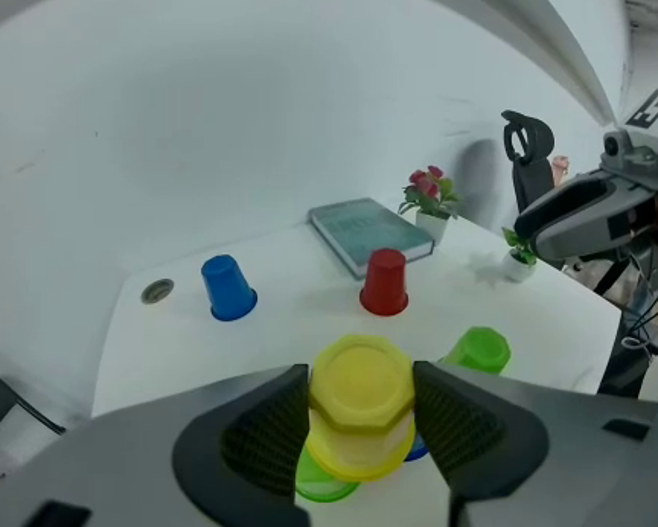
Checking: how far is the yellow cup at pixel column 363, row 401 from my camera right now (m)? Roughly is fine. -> Roughly 0.09m.
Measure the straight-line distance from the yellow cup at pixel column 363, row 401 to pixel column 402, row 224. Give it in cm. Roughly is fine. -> Roughly 42cm.
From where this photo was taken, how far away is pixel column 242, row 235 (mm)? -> Roughly 510mm.
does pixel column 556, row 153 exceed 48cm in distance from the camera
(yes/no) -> Yes.
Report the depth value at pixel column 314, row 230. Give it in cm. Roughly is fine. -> Roughly 53cm.
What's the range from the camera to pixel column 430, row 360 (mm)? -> Roughly 249mm.
